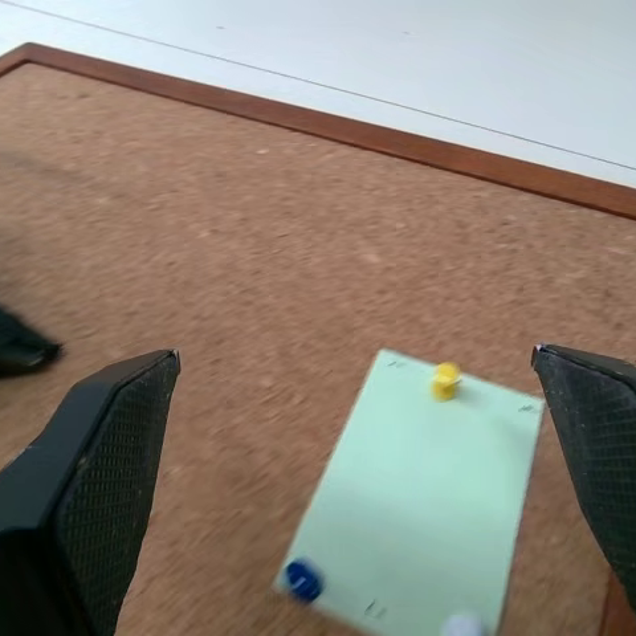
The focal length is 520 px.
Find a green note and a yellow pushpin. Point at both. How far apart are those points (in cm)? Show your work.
Green note: at (407, 530), depth ≈ 13.1 cm
Yellow pushpin: at (448, 374), depth ≈ 15.1 cm
Offset in the image plane ≈ 4.1 cm
Depth offset = 15.1 - 13.1 = 2.0 cm
Straight-line distance = √(offset in the image plane² + depth offset²) = √(4.1² + 2.0²) = 4.6 cm
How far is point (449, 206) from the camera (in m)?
0.209
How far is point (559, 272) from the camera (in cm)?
18.3
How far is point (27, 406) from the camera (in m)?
0.161
